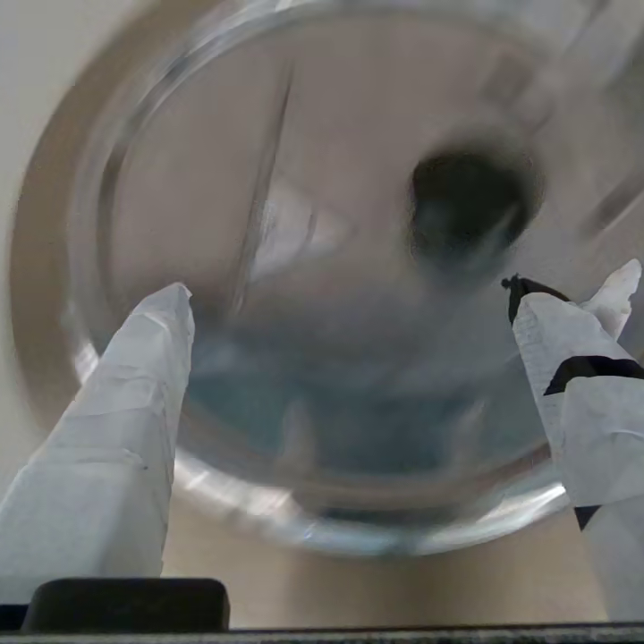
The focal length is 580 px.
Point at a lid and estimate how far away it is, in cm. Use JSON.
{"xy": [359, 224], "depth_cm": 22.9}
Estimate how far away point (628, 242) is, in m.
0.21
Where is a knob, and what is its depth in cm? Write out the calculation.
Location: (470, 207)
Edges: (412, 210), (531, 213)
Size in the image = √((531 − 412)² + (213 − 210)²) = 119 px
True size ≈ 4.5 cm
Distance from the camera = focal length × true size / size in the image = 580 × 4.5 / 119 = 21.9 cm
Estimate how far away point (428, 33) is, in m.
0.25
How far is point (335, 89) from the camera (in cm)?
24.7
